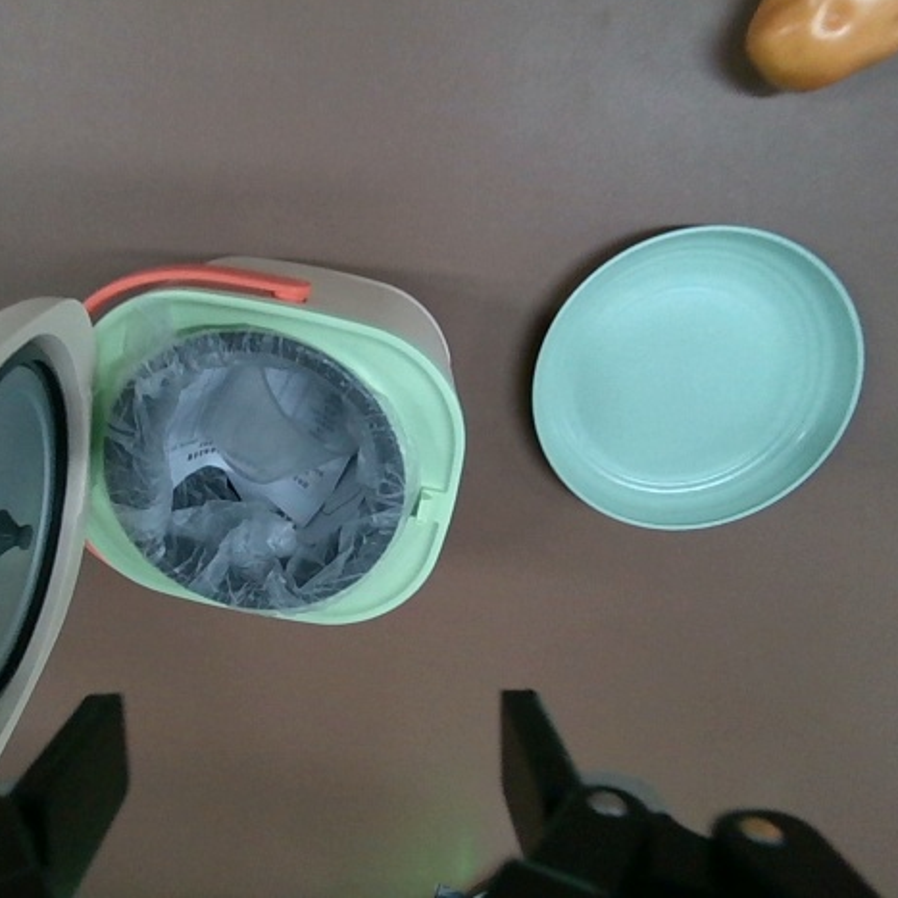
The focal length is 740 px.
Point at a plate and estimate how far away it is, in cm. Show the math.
Position in the image: (697, 379)
Endpoints: (535, 377), (860, 377)
Size in the image = 860 - 535 = 325 px
True size ~ 20.0 cm
Depth = focal length * true size / size in the image = 740 * 20.0 / 325 = 45.5 cm
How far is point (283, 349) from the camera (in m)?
0.323
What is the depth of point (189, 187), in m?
0.465
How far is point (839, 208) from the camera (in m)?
0.439
